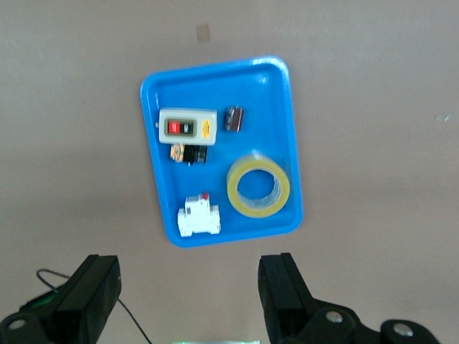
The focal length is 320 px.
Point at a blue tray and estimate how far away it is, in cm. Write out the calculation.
Position in the image: (254, 85)
Edges: (211, 65), (238, 239)
Apparent size = sqrt((238 - 211)^2 + (239 - 65)^2) = 176 px
Actual size: about 32.6 cm
Distance from the camera = focal length * actual size / apparent size = 320 * 32.6 / 176 = 59.3 cm
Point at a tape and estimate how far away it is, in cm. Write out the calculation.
Position in the image: (264, 207)
Edges: (233, 164), (279, 210)
Apparent size = sqrt((279 - 233)^2 + (210 - 164)^2) = 65 px
Actual size: about 11.9 cm
Distance from the camera = focal length * actual size / apparent size = 320 * 11.9 / 65 = 58.6 cm
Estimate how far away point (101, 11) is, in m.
0.556
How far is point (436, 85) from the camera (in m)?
0.581
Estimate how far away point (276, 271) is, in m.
0.168
